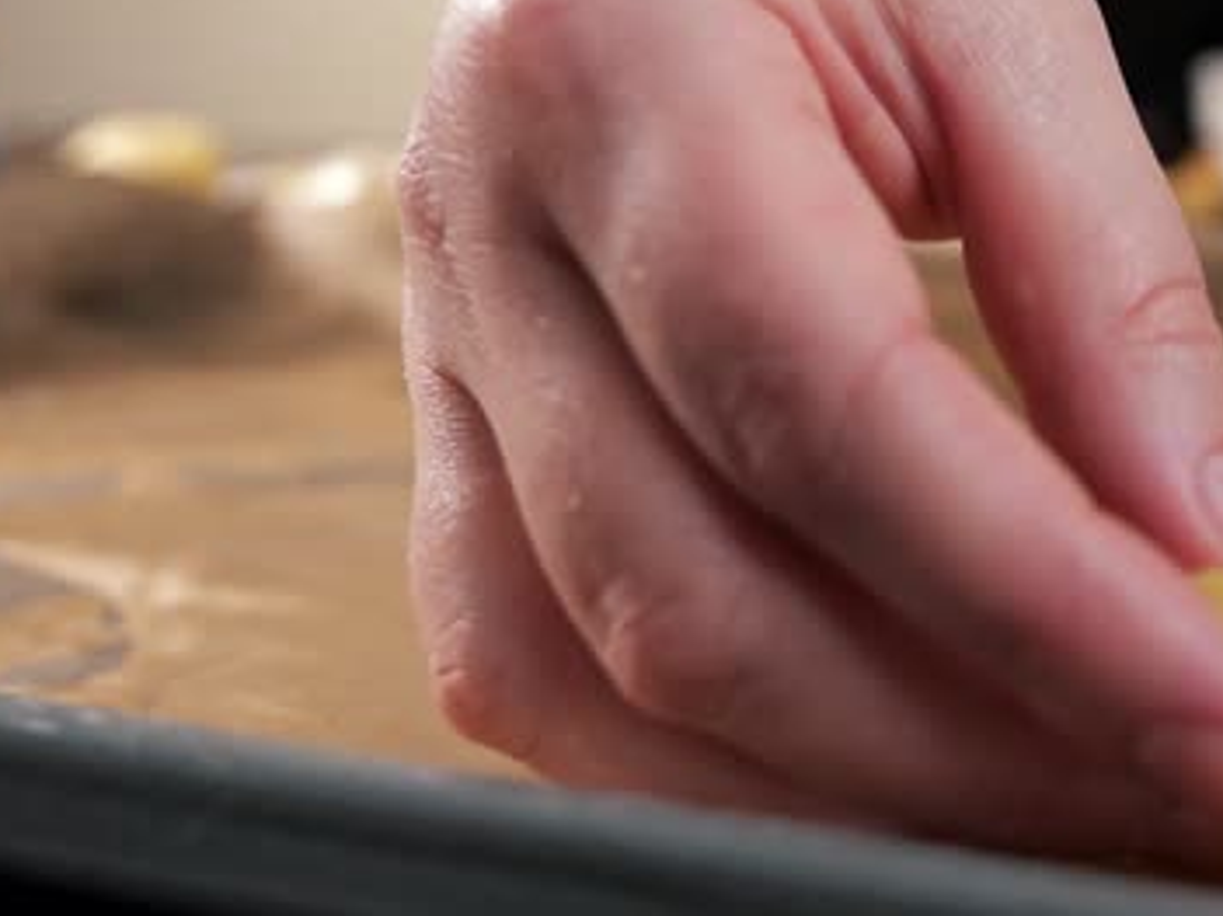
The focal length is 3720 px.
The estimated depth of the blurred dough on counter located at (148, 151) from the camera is 5.2 ft.
